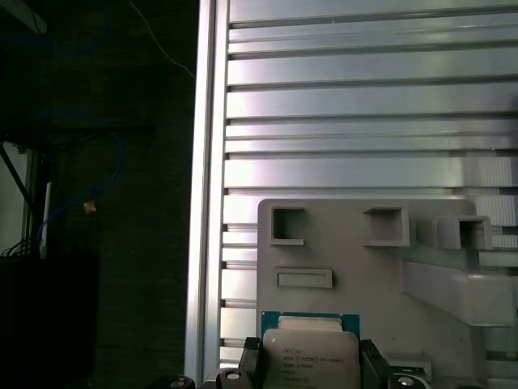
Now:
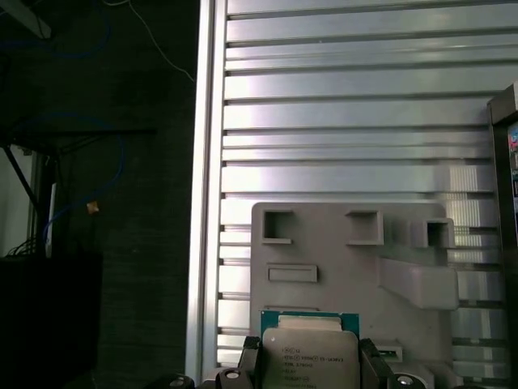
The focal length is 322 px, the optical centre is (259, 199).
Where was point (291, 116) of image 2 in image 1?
[301, 103]
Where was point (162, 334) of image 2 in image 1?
[161, 338]
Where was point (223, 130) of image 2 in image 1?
[226, 119]
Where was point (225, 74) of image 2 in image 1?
[228, 58]
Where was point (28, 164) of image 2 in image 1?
[23, 162]
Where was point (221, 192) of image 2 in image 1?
[224, 187]
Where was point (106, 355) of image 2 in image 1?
[104, 359]
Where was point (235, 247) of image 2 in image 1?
[240, 249]
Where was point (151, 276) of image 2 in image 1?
[150, 278]
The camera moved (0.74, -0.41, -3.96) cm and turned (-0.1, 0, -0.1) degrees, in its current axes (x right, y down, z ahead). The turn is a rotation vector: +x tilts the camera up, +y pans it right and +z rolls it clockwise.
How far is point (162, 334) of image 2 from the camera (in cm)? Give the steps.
Match in image 1: (161, 338)
Lens distortion: small
Corrected for the turn = (161, 338) rotated by (0.1, 0, 0.1) degrees = (161, 337)
Shift in y = 337 - 334 = 3 px, too small to triangulate
Estimated depth ~ 126.0 cm
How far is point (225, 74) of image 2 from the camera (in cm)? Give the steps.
Match in image 1: (228, 58)
Lens distortion: small
Corrected for the turn = (228, 58) rotated by (0.1, 0, 0.1) degrees = (228, 57)
Shift in y = 57 - 74 = -17 px
Pixels from centre = 57 - 199 = -142 px
Depth = (focal length * move down - pixels from centre * move ahead) / shift = (322 * (-0.41) - (-142) * (-3.96)) / (-17) = (-132.02 - 562.32) / (-17) = -694.34 / (-17) = 40.8 cm
